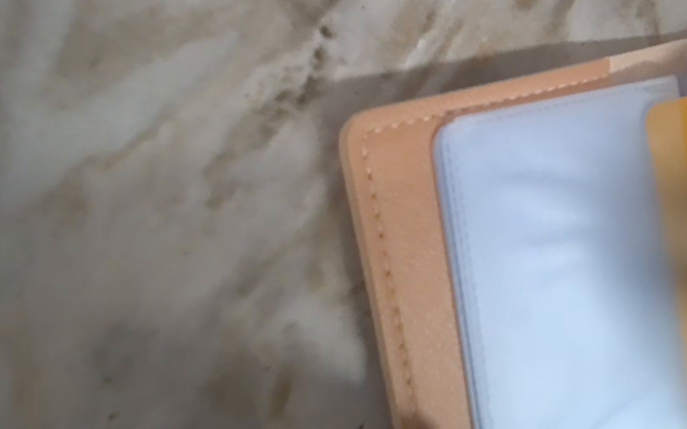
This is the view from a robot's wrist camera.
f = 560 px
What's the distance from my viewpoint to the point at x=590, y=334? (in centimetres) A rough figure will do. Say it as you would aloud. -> Eleven centimetres.
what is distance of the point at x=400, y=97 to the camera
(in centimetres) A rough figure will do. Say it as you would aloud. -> Ten centimetres.
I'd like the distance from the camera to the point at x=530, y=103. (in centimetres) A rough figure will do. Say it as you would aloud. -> Ten centimetres.
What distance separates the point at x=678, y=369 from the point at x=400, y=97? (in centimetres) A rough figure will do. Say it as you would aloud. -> Eight centimetres.
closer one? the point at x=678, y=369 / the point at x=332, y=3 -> The point at x=332, y=3.
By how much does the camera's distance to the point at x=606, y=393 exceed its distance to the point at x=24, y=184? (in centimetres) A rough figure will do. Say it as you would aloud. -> Three centimetres.
